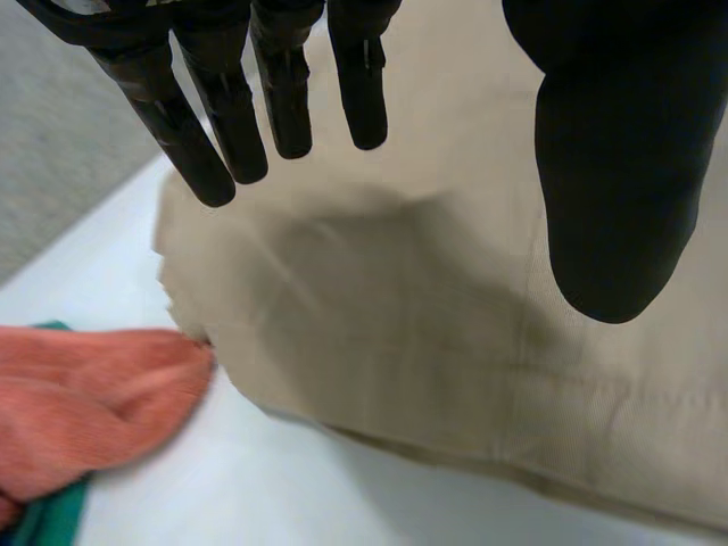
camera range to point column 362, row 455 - 19.0 cm
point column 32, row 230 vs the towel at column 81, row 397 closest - The towel at column 81, row 397
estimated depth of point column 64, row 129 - 55.8 cm
